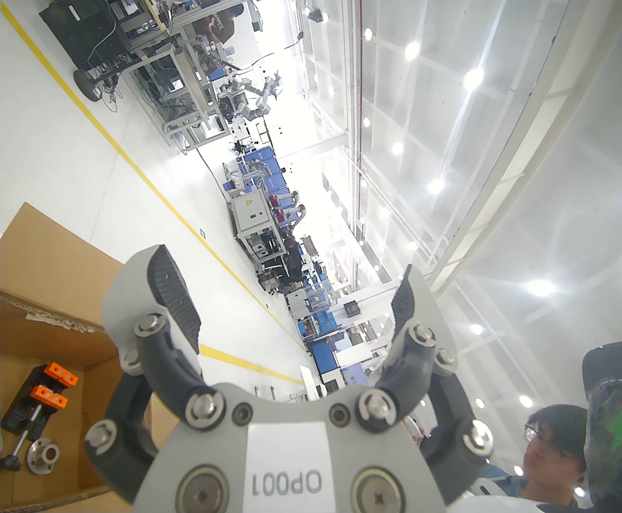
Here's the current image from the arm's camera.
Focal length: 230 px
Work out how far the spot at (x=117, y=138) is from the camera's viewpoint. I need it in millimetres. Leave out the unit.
1988
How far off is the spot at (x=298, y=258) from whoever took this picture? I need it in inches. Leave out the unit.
231.2
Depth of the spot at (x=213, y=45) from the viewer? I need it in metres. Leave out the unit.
3.338
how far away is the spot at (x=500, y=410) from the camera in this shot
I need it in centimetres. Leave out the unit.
526.1
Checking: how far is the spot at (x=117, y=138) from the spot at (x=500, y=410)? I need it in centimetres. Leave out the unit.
886.8
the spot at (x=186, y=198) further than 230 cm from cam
yes
